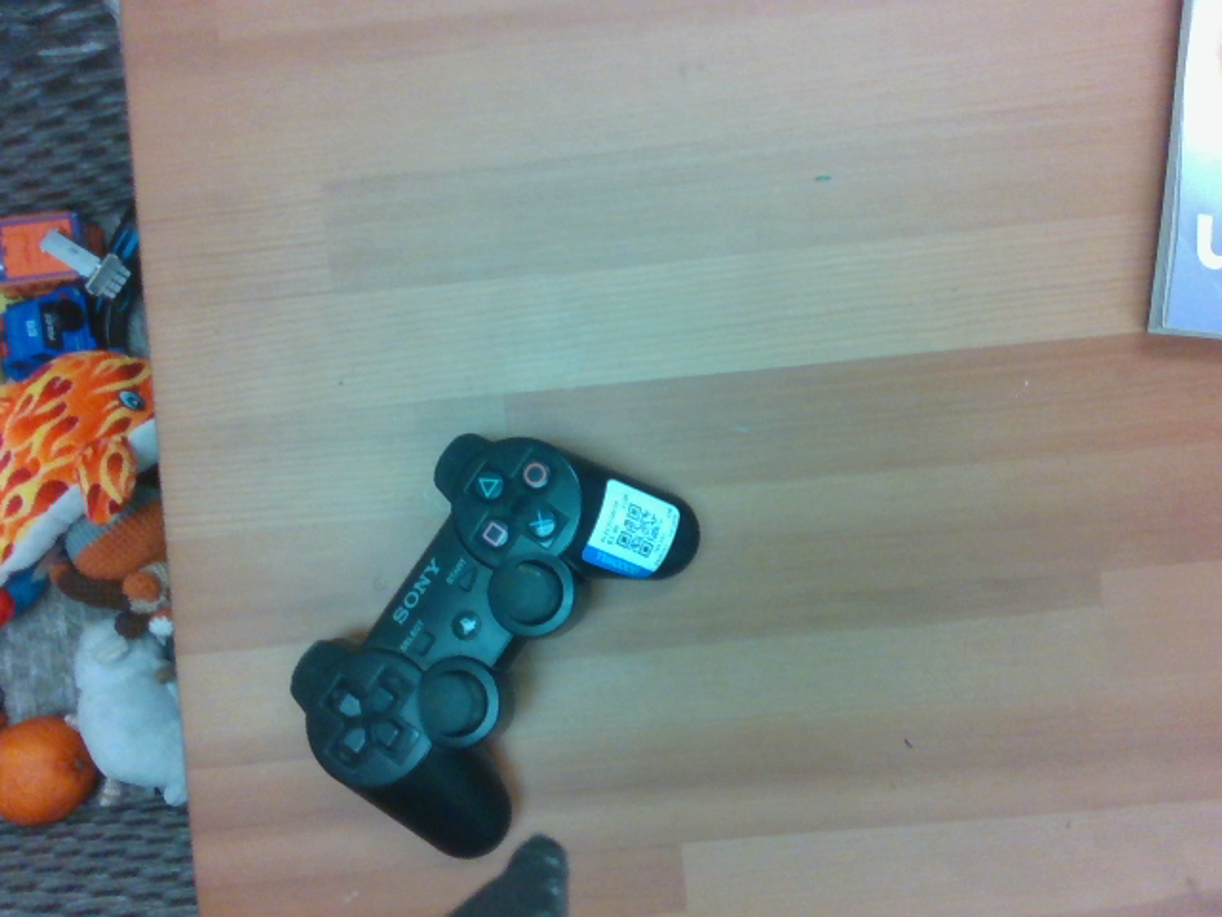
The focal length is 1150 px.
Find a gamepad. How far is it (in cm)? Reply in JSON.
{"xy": [401, 707], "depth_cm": 37.7}
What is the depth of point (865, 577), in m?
0.422
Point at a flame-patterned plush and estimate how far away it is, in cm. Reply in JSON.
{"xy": [65, 438], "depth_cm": 98.6}
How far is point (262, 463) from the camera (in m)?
0.431
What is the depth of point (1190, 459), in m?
0.420
